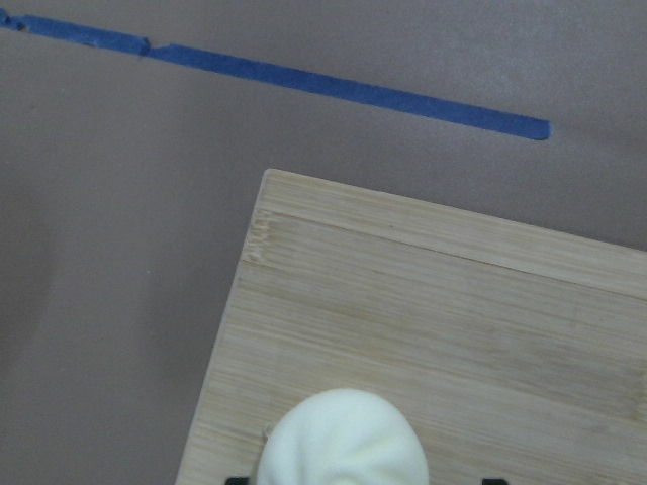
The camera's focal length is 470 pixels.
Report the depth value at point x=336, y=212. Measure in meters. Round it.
Somewhere near 0.20 m.
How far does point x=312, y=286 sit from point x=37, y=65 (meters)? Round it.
That's roughly 0.18 m.
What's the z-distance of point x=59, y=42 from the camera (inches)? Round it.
Close to 9 in.
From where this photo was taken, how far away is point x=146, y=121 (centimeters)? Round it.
Roughly 22 cm.
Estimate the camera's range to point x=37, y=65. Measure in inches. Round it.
Somewhere near 9 in.
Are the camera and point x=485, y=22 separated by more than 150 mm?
Yes
